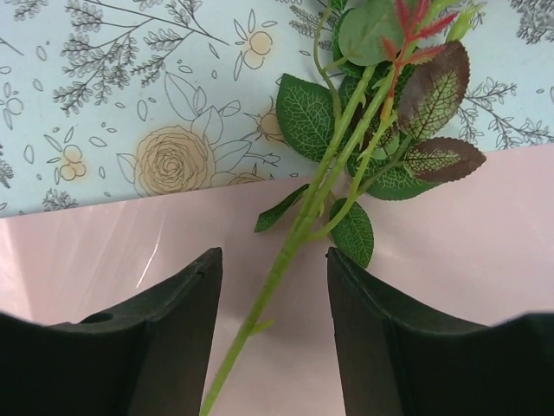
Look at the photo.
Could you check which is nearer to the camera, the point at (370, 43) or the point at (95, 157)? The point at (370, 43), it seems.
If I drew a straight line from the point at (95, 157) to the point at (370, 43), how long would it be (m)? It comes to 0.137 m.
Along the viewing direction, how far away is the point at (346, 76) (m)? 0.154 m or so.
